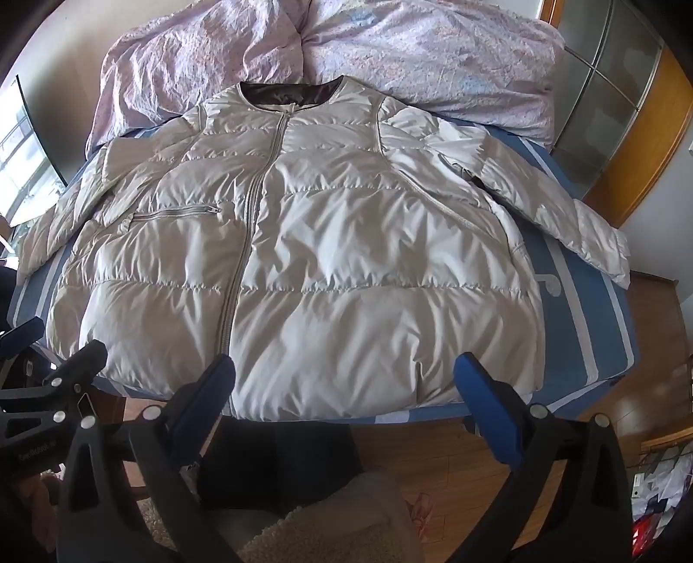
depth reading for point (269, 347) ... 0.175 m.
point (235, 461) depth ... 0.336 m.
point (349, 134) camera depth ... 0.330 m.
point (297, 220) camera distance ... 0.225 m.
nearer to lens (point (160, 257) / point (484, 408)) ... Point (484, 408).
